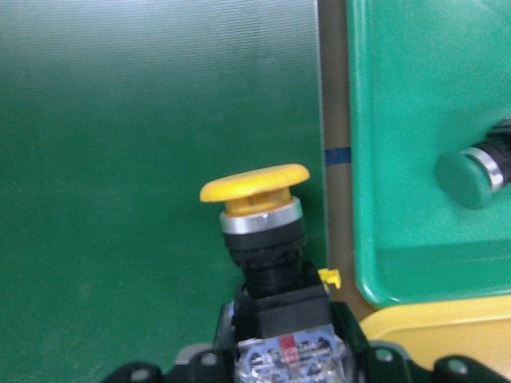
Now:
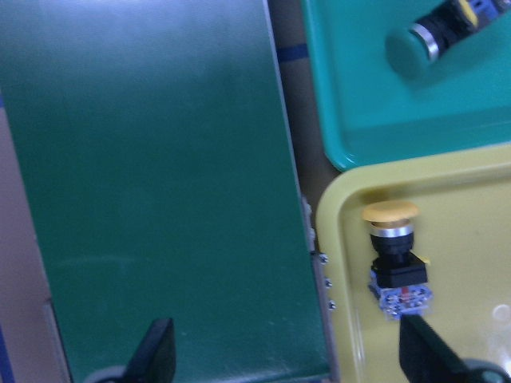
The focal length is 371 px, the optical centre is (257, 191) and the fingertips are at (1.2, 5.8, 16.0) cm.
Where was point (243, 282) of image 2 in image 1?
out of view
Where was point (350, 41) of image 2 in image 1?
[396, 151]
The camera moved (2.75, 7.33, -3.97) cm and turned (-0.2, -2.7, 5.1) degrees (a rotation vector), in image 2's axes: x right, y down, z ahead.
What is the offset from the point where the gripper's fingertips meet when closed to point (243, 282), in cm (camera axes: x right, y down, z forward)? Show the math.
In image 1: out of view, so can't triangulate
Estimated depth ≈ 21.3 cm
Right of the camera = (x − centre x) × depth / focal length = (243 − 257) × 21.3 / 371 = -0.8 cm
Down from the camera = (y − centre y) × depth / focal length = (282 − 191) × 21.3 / 371 = 5.2 cm
Offset = (right, down, depth) − fingertips = (-0.8, 5.2, 21.3) − (1.2, 5.8, 16.0) = (-2.0, -0.6, 5.3) cm
Between the fingers? no
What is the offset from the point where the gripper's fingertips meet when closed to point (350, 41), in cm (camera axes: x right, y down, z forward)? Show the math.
In image 1: (396, 151)
Lens distortion: small
With the camera's turn undone = (396, 151) rotated by (0.2, 2.7, -5.1) degrees = (412, 136)
Disparity in y = 136 − 41 = 95 px
Pixels from centre = 136 − 191 = -55 px
Depth = (focal length × move down − pixels from centre × move ahead) / disparity = (371 × 7.33 − (-55) × (-3.97)) / 95 = (2719.43 − 218.35) / 95 = 2501.08 / 95 = 26.3 cm
Right of the camera = (x − centre x) × depth / focal length = (350 − 257) × 26.3 / 371 = 6.6 cm
Down from the camera = (y − centre y) × depth / focal length = (41 − 191) × 26.3 / 371 = -10.6 cm
Offset = (right, down, depth) − fingertips = (6.6, -10.6, 26.3) − (1.2, 5.8, 16.0) = (5.4, -16.4, 10.3) cm
Between the fingers? no
